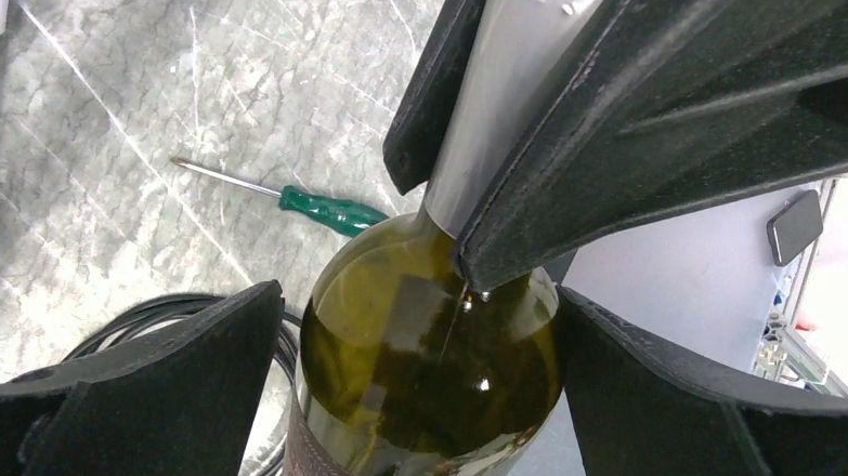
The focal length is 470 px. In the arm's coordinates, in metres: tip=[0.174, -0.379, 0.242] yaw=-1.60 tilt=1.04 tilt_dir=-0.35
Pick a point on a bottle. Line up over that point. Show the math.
Bottle: pixel (430, 377)
Where the gripper would land: (415, 294)
Offset right in the image ~ -0.019 m, ignoring height (the point only appears right of the landing spot because of the viewpoint)
Offset up in the image ~ -0.016 m
Image right, in the arm's axes = (cos(yaw), sin(yaw)) = (cos(-1.60), sin(-1.60)) = (-0.029, -1.000)
Image up, in the arm's axes = (-sin(yaw), cos(yaw)) = (1.000, -0.029)
Move = offset right * image right + offset up * image up = -0.019 * (-0.029, -1.000) + (-0.016) * (1.000, -0.029) = (-0.015, 0.019) m
Target = tip + move = (0.174, -0.379) + (-0.015, 0.019) = (0.159, -0.360) m
Length of the move = sqrt((-0.015)**2 + 0.019**2) = 0.024 m
Already lined up (within 0.02 m)? 0.024 >= 0.02, so no
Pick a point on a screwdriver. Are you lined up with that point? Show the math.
Screwdriver: pixel (341, 214)
Where the gripper would land: (415, 294)
Offset right in the image ~ 0.038 m, ignoring height (the point only appears left of the landing spot because of the viewpoint)
Offset up in the image ~ 0.049 m
Image right, in the arm's axes = (cos(yaw), sin(yaw)) = (cos(-1.60), sin(-1.60)) = (-0.029, -1.000)
Image up, in the arm's axes = (-sin(yaw), cos(yaw)) = (1.000, -0.029)
Move = offset right * image right + offset up * image up = 0.038 * (-0.029, -1.000) + 0.049 * (1.000, -0.029) = (0.048, -0.039) m
Target = tip + move = (0.174, -0.379) + (0.048, -0.039) = (0.222, -0.418) m
Length of the move = sqrt(0.048**2 + (-0.039)**2) = 0.062 m
Lined up (within 0.02 m)? 0.062 >= 0.02, so no
